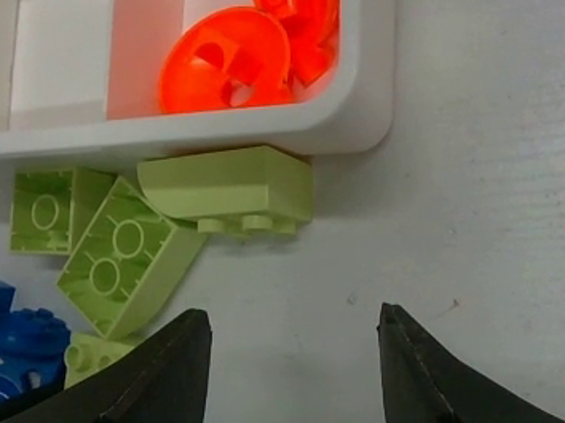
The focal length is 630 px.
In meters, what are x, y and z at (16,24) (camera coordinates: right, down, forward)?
(-0.114, -0.080, 0.280)

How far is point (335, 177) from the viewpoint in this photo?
0.688ft

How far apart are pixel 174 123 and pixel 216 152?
32 millimetres

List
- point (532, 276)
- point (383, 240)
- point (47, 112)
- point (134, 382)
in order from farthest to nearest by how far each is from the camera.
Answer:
1. point (47, 112)
2. point (383, 240)
3. point (532, 276)
4. point (134, 382)

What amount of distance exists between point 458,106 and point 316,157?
49 millimetres

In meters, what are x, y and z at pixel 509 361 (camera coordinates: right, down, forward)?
(0.066, 0.043, 0.178)

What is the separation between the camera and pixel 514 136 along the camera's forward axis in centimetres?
18.5

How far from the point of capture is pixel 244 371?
21.6cm

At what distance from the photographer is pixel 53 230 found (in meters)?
0.23

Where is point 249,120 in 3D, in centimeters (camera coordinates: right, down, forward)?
(-0.8, -2.2, 15.3)

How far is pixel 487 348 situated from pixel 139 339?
0.12 metres

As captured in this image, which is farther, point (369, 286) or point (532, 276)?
point (369, 286)

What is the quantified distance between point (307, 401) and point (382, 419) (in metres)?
0.03

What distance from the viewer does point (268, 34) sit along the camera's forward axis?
203mm

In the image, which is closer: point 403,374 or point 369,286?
point 403,374

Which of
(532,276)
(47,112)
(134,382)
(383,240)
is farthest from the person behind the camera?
(47,112)

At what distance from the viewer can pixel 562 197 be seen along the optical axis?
177mm

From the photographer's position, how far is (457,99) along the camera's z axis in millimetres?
195

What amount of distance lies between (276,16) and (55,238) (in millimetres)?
113

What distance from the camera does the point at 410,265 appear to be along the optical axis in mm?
194

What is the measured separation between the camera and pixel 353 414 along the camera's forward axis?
0.20 metres

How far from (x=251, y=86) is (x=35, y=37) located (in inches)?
4.76
